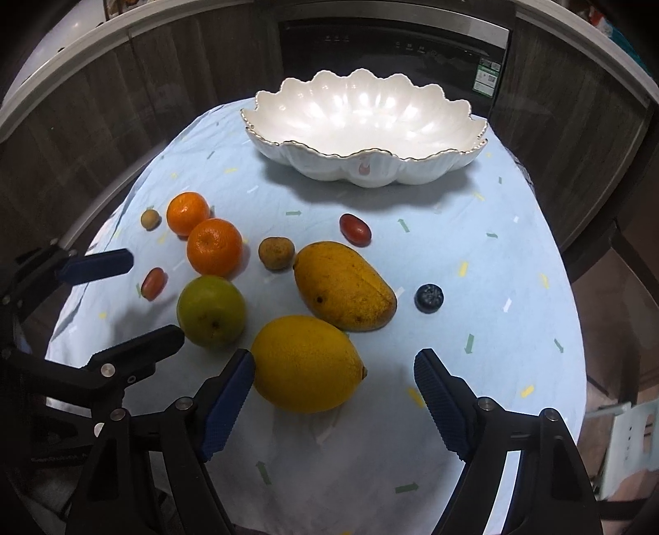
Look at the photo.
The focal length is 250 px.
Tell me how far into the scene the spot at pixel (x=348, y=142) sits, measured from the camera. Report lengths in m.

0.281 meters

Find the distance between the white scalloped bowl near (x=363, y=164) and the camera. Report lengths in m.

0.177 meters

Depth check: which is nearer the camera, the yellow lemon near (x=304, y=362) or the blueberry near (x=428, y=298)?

the yellow lemon

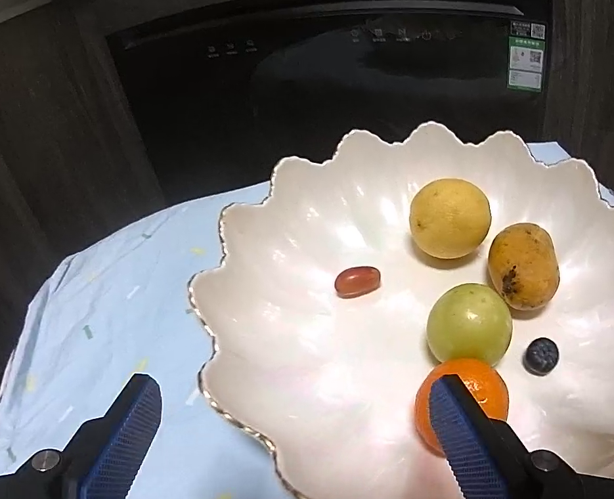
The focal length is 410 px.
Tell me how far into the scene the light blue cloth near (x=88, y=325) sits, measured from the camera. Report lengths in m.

0.279 meters

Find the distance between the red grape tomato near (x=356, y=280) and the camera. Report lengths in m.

0.257 meters

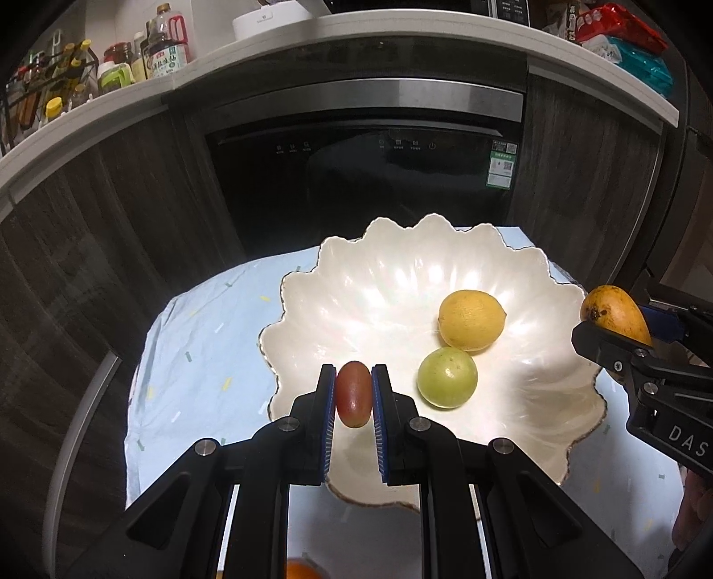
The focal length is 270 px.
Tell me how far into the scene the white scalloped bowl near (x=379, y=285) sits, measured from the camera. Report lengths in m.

0.283 meters

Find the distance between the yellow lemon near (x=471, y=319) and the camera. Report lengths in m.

0.206 meters

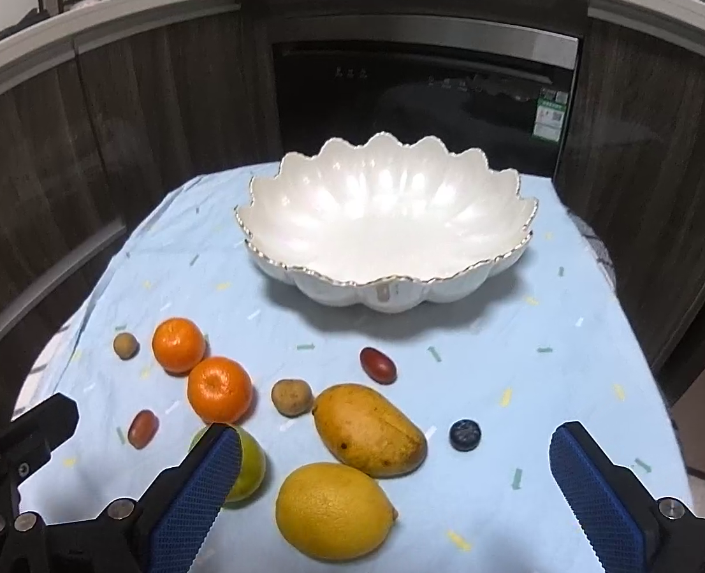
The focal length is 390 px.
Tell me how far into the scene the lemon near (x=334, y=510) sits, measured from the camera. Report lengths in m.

0.167 meters

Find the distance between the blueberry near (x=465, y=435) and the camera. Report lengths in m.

0.229 meters

